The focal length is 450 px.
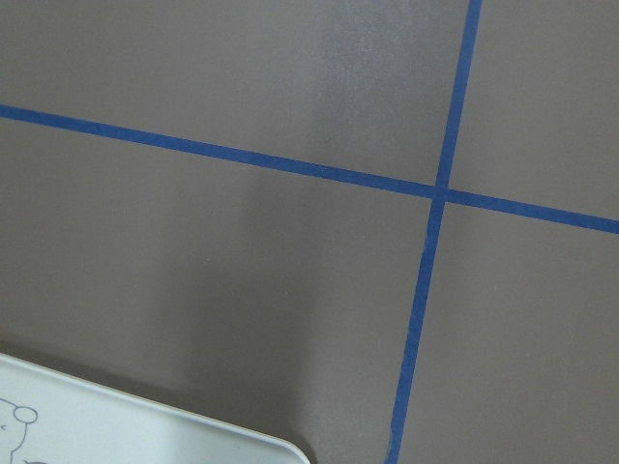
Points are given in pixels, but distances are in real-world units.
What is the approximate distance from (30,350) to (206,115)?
0.750 feet

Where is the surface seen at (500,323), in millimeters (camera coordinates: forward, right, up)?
(334, 143, -70)

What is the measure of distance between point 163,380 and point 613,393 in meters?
0.34

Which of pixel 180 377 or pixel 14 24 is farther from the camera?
pixel 14 24

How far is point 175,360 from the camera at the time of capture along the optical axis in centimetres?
34.1

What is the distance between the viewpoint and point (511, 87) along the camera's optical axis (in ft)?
1.13

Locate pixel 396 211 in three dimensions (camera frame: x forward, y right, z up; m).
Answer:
(0.342, 0.066, 0.015)

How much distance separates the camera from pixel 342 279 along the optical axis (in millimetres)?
340

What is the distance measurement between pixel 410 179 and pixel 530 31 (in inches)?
5.88

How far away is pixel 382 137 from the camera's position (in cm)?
34.5

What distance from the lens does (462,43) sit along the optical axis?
1.138 feet

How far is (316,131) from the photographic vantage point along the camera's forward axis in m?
0.35

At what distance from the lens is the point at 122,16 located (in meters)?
0.36

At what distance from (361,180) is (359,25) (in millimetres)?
123

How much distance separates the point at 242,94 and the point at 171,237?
0.12 meters

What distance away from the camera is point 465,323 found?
1.097ft

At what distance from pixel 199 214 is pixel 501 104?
248mm

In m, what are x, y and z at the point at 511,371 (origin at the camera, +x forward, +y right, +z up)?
(0.331, 0.150, -0.105)

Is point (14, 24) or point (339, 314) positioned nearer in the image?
point (339, 314)

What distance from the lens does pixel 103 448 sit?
33.4 centimetres

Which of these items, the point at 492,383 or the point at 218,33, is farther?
the point at 218,33
